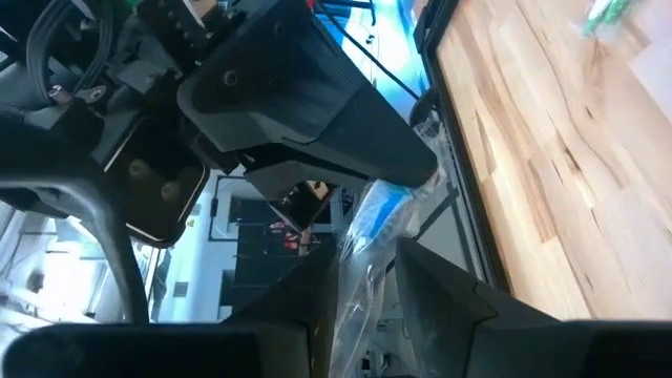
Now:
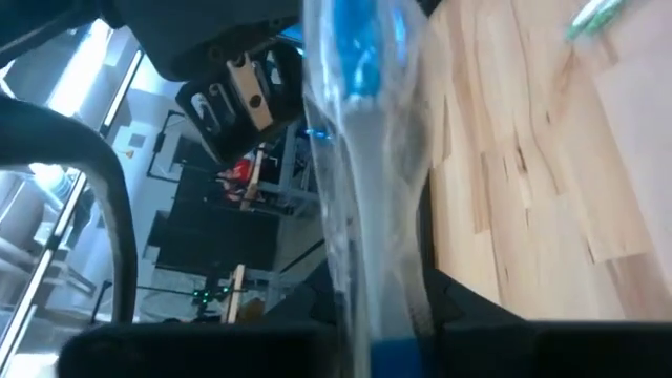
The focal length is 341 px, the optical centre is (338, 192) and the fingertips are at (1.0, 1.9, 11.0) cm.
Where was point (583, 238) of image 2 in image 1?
[662, 228]
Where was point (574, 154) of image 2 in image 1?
[630, 144]
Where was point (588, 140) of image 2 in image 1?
[641, 127]
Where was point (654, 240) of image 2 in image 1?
out of view
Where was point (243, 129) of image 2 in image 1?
[306, 197]
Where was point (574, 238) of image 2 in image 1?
[653, 230]
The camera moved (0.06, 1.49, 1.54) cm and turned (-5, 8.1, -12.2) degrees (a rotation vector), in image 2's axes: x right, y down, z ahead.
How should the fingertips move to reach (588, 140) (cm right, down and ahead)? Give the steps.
In image 1: (641, 127)
Lens distortion: small
Corrected for the turn = (641, 127) rotated by (5, -8.1, 12.2) degrees = (576, 160)
Parallax in y = 160 − 140 = 20 px
Pixels from centre = 160 − 192 = -32 px
Depth = (focal length × move down − pixels from centre × move ahead) ÷ parallax = (341 × 1.49 − (-32) × 1.54) ÷ 20 = (508.09 − (-49.28)) ÷ 20 = 557.37 ÷ 20 = 27.9 cm
Right of the camera ≈ 20.8 cm
Down from the camera ≈ -4.3 cm
Offset = (right, down, depth) − fingertips = (20.8, -4.3, 27.9) − (1.0, 1.9, 11.0) = (19.8, -6.2, 16.9) cm
Would the fingertips close on that exact spot? no
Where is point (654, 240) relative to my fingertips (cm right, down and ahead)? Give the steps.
In image 1: out of view, so can't triangulate
Depth by eye ≈ 21.8 cm
Right of the camera ≈ 20.5 cm
Down from the camera ≈ 3.2 cm
Offset = (right, down, depth) − fingertips = (20.5, 3.2, 21.8) − (1.0, 1.9, 11.0) = (19.5, 1.3, 10.8) cm
Would the fingertips close on that exact spot? no
